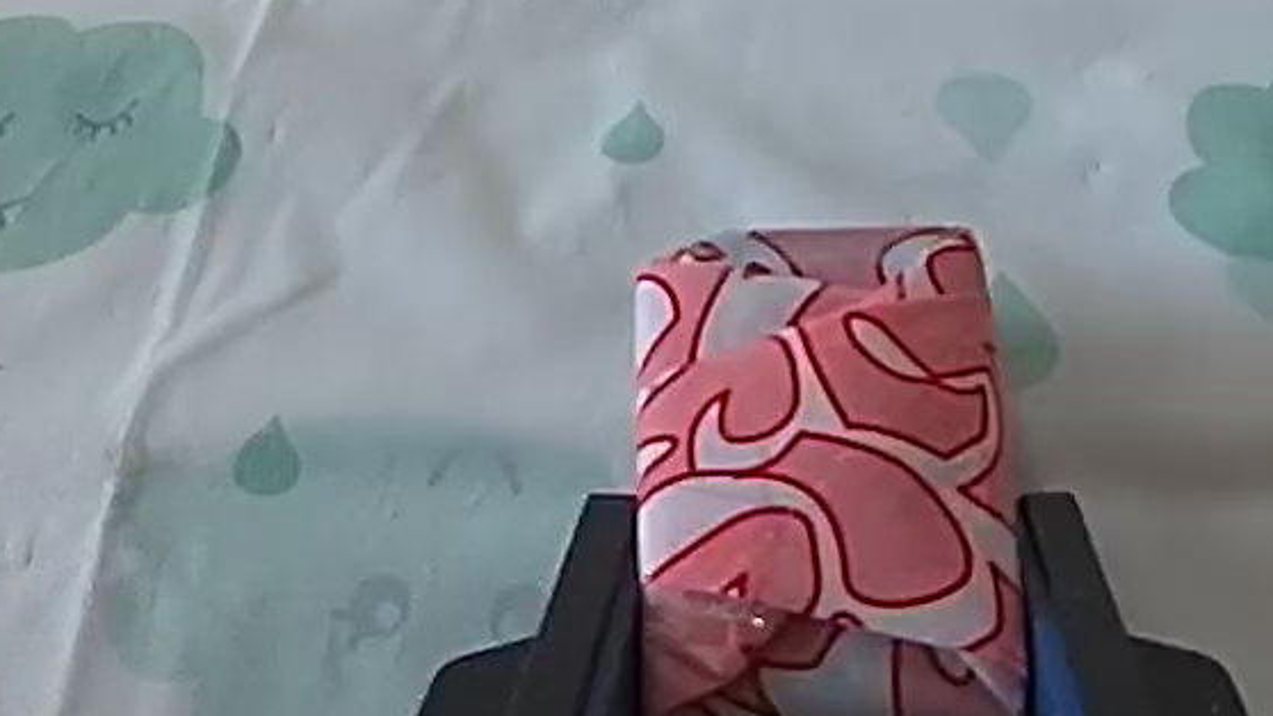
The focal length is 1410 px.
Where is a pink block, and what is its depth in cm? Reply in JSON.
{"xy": [815, 384], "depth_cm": 11.4}
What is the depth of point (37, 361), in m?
0.14
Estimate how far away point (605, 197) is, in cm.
15.9
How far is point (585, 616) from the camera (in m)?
0.10
